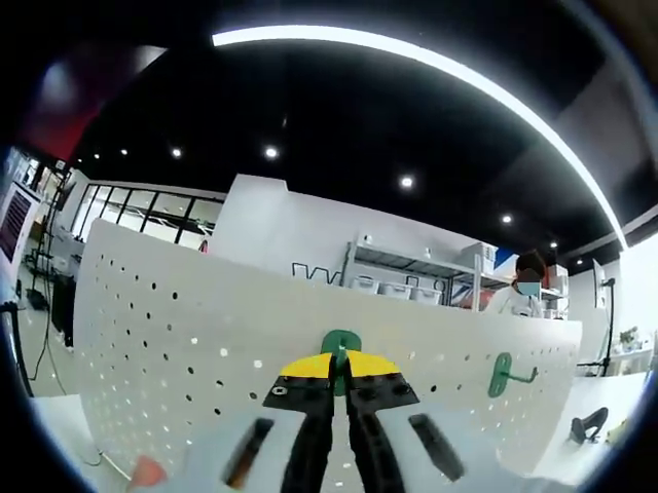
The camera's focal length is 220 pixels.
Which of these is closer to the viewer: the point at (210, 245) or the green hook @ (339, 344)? The green hook @ (339, 344)
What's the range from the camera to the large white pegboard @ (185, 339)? 12 cm
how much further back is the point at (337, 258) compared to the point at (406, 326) 250 cm
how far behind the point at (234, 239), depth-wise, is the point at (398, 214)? 69 cm
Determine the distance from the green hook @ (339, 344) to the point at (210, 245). 261 cm
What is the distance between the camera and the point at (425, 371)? 13 cm
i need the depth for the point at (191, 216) 308 cm
